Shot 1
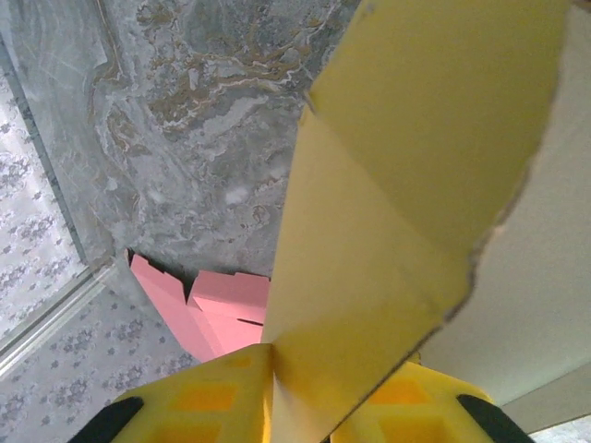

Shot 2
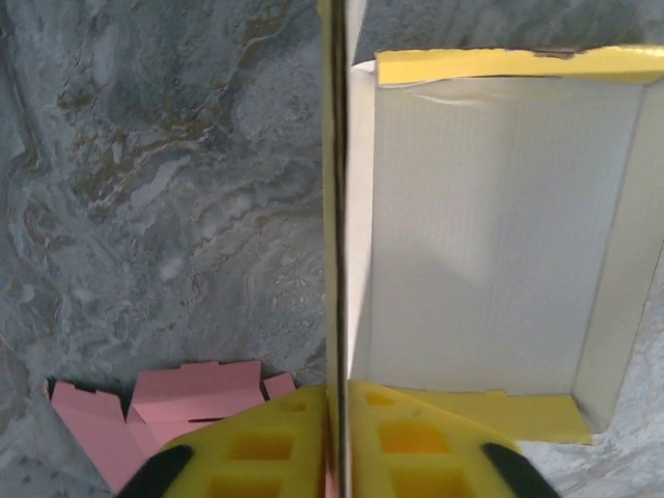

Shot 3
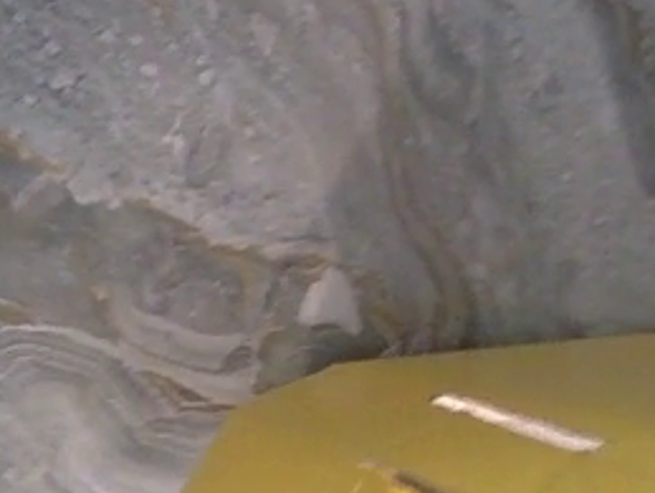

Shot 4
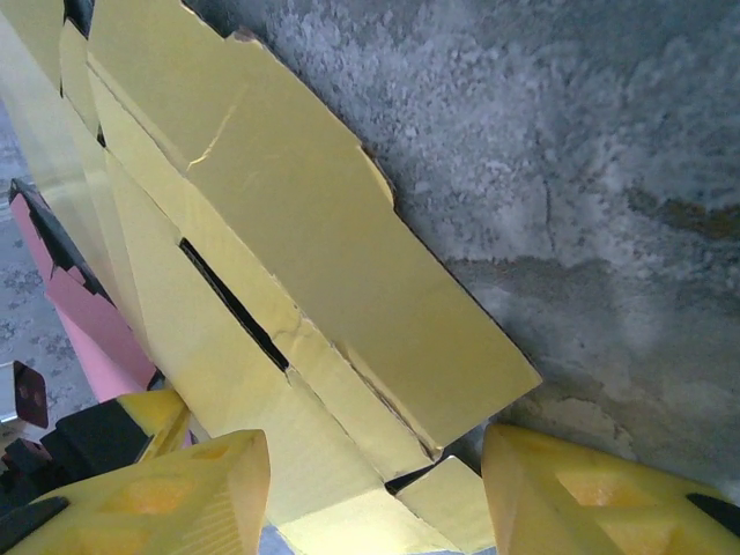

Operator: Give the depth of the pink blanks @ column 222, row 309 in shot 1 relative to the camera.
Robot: 37.9cm
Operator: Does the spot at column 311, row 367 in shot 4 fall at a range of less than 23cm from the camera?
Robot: yep
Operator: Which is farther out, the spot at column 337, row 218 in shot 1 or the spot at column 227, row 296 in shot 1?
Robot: the spot at column 227, row 296 in shot 1
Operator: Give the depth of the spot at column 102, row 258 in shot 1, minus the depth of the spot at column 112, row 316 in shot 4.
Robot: 22.3cm
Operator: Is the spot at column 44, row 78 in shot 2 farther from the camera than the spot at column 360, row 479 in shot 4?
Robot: yep
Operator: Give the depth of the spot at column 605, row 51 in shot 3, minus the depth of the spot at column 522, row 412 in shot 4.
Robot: 25.8cm
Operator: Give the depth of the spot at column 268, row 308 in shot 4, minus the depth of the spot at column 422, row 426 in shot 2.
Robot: 3.9cm
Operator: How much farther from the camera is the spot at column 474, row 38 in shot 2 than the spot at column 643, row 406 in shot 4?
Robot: 13.6cm
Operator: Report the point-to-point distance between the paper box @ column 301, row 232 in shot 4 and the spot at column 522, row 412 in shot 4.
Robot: 5.5cm
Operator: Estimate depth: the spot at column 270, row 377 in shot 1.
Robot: 8.0cm
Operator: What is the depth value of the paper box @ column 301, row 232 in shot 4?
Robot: 9.2cm
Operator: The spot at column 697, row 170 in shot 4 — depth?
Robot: 4.9cm
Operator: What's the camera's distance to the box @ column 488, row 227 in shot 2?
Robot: 24.1cm
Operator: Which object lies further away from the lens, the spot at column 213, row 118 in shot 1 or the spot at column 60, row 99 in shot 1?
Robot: the spot at column 60, row 99 in shot 1
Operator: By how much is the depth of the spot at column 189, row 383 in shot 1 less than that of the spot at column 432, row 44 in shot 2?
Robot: 13.7cm
